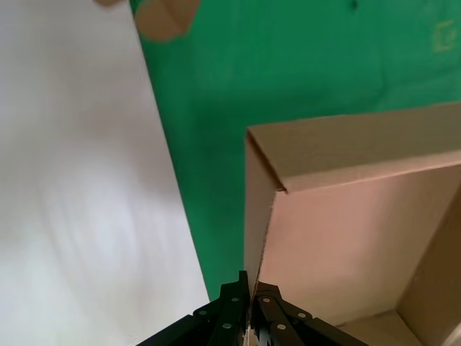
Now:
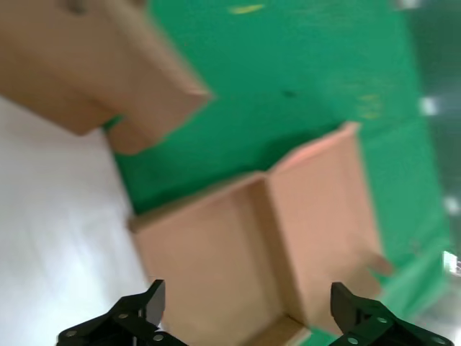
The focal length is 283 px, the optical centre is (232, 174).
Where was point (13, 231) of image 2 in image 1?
[16, 105]
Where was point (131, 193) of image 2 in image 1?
[155, 85]
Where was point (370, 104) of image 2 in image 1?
[446, 31]
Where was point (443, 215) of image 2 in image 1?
out of view
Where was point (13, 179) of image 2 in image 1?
[17, 41]
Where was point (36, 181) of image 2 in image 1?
[45, 49]
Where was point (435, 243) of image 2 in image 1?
out of view
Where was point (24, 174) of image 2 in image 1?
[31, 37]
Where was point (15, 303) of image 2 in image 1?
[15, 189]
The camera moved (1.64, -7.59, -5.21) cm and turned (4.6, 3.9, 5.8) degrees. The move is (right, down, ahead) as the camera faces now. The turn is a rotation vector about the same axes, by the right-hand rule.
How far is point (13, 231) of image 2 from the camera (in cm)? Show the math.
Same point in image 1: (16, 105)
Lens distortion: small
With the camera's turn undone = (16, 105) rotated by (-4.6, -3.9, -5.8) degrees = (-18, 149)
Disparity in y = 149 - 231 = -82 px
Pixels from centre = 149 - 174 = -25 px
Depth = (focal length * move down - pixels from centre * move ahead) / disparity = (283 * (-7.59) - (-25) * (-5.21)) / (-82) = (-2147.97 - 130.25) / (-82) = -2278.22 / (-82) = 27.8 cm
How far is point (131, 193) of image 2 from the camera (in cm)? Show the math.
Same point in image 1: (155, 85)
Lens distortion: small
With the camera's turn undone = (155, 85) rotated by (-4.6, -3.9, -5.8) degrees = (128, 117)
Disparity in y = 117 - 193 = -76 px
Pixels from centre = 117 - 174 = -57 px
Depth = (focal length * move down - pixels from centre * move ahead) / disparity = (283 * (-7.59) - (-57) * (-5.21)) / (-76) = (-2147.97 - 296.97) / (-76) = -2444.94 / (-76) = 32.2 cm
